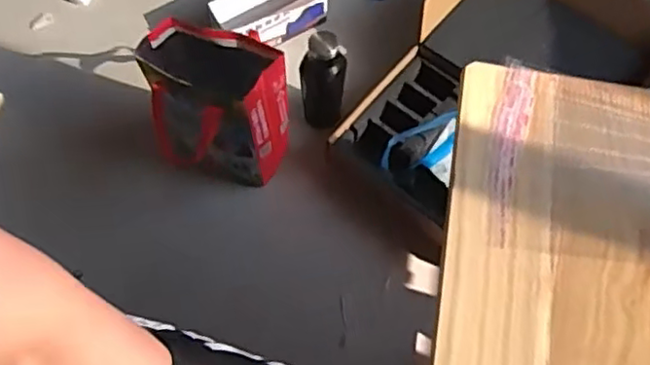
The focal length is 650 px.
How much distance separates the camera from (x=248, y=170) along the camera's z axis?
3.603 ft

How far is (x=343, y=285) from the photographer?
43.20 inches

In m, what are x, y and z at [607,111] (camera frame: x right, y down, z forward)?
(0.266, -0.067, 0.612)

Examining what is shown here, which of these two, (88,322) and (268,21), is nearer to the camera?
(88,322)

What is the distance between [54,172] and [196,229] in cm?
27.1

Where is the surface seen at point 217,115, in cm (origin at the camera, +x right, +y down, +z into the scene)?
(-15.5, -9.7, 94.0)

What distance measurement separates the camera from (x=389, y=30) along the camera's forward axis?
1.292 m

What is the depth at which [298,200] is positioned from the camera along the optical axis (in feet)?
3.779

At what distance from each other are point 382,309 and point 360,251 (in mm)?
106

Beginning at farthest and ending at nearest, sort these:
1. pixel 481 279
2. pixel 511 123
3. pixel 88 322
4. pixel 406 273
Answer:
1. pixel 406 273
2. pixel 511 123
3. pixel 481 279
4. pixel 88 322

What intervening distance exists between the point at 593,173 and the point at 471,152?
11.0cm

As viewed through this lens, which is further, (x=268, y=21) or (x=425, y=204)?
(x=268, y=21)

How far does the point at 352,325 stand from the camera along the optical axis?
3.460ft

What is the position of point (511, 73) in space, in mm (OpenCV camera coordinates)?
(180, -105, 628)

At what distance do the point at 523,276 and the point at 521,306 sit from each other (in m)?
0.025

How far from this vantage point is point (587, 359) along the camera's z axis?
1.719 feet

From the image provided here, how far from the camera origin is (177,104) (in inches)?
38.17

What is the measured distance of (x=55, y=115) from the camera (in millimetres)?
1226

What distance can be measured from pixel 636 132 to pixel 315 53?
0.538 m

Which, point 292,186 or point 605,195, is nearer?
point 605,195

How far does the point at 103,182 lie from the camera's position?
1.171m

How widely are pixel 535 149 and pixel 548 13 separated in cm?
68.3

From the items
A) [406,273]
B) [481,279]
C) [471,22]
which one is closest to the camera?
[481,279]
